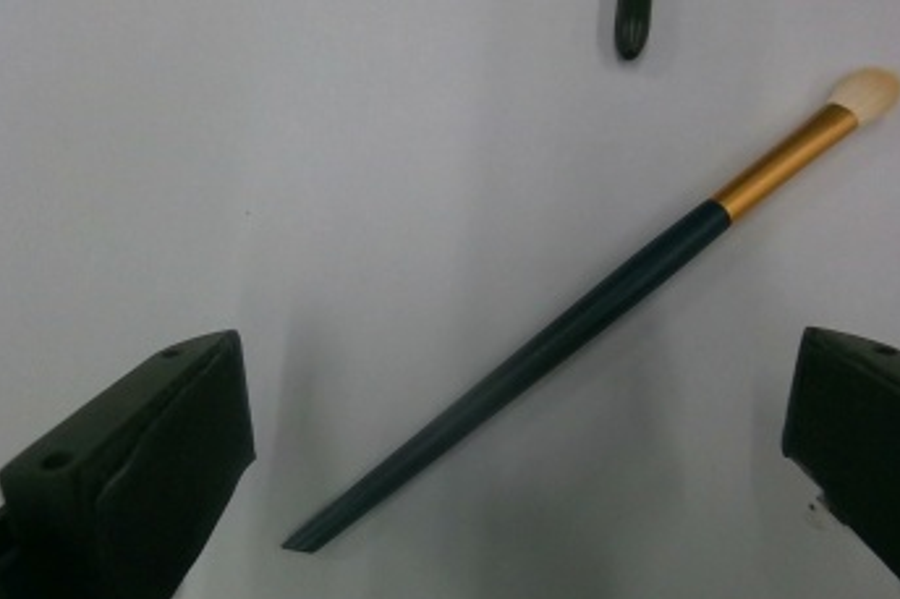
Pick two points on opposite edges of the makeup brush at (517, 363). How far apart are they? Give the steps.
Physical size ~ 16.2 cm
Endpoints: (283, 545), (891, 74)
Size in the image = sqrt((891 - 283)**2 + (545 - 74)**2) = 769 px
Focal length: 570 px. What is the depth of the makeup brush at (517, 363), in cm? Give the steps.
Depth = focal length * physical size / size in the image = 570 * 16.2 / 769 = 12.0 cm
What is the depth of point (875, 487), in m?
0.07
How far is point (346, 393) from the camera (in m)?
0.12
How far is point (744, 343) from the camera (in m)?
0.12
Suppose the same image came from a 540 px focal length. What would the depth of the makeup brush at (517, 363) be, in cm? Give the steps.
Depth = focal length * physical size / size in the image = 540 * 16.2 / 769 = 11.4 cm
